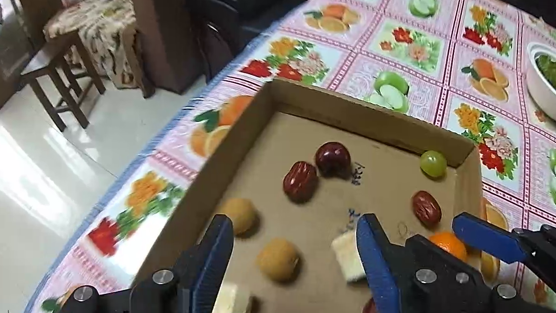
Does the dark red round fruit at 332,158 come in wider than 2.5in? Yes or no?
no

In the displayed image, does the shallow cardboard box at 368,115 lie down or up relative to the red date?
up

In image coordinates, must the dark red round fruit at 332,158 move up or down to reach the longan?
down

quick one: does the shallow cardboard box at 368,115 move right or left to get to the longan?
left

